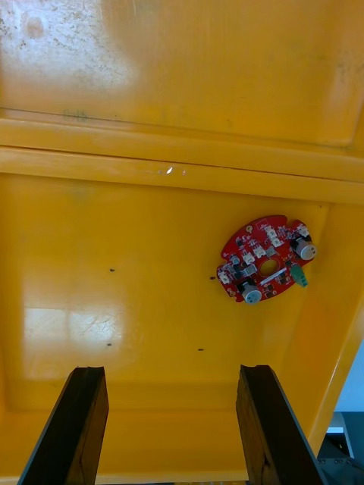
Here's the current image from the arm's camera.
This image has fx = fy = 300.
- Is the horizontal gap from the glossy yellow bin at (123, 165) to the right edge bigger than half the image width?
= yes
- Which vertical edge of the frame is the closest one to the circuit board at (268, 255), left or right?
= right
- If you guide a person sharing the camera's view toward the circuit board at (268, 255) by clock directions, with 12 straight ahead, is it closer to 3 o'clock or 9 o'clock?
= 3 o'clock
